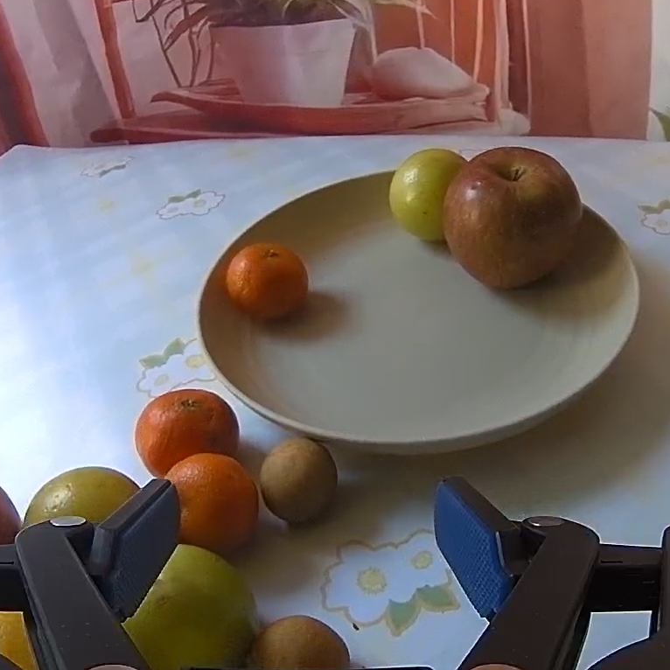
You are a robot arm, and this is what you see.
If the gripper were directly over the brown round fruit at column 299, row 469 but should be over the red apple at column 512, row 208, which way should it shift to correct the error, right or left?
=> right
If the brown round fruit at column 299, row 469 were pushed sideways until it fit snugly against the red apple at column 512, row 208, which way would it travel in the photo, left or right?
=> right
